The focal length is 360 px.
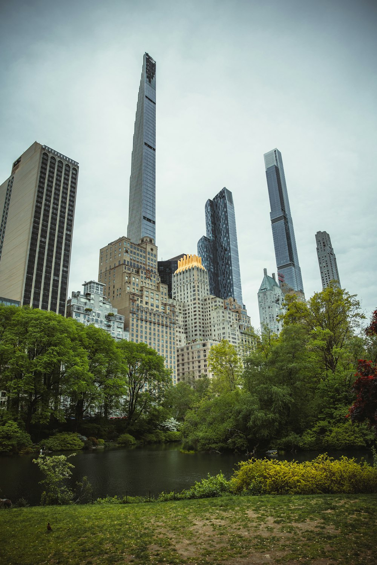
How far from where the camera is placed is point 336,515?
1298 centimetres

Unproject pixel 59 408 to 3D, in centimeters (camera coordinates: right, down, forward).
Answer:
(-2150, 2099, 5997)

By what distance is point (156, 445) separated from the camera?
213 ft

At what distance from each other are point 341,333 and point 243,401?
16435mm

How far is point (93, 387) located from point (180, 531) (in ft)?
163

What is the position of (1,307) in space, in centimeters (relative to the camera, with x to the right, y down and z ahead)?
(-2904, 395, 5572)

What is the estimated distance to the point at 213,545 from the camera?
36.3ft

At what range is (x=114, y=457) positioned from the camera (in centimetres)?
4347

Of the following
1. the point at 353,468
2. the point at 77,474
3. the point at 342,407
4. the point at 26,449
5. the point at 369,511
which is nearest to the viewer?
the point at 369,511

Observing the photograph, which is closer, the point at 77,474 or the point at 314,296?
the point at 77,474

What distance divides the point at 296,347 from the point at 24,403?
41.4 m

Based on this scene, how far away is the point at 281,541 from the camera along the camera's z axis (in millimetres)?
11039

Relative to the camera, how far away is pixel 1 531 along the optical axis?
12992mm

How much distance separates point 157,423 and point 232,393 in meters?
33.0

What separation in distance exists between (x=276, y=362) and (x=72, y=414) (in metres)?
43.6

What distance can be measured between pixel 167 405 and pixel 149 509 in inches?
2469

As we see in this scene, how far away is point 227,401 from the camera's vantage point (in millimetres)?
47375

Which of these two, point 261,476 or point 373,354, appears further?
point 373,354

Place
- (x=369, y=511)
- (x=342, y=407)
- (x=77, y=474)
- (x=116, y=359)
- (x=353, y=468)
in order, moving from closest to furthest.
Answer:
(x=369, y=511) < (x=353, y=468) < (x=77, y=474) < (x=342, y=407) < (x=116, y=359)

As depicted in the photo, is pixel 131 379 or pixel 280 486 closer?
pixel 280 486

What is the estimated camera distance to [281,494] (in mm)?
17891

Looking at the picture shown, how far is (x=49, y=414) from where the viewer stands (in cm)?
5447

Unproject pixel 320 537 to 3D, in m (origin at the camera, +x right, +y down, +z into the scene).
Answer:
(4.10, 7.91, 11.13)
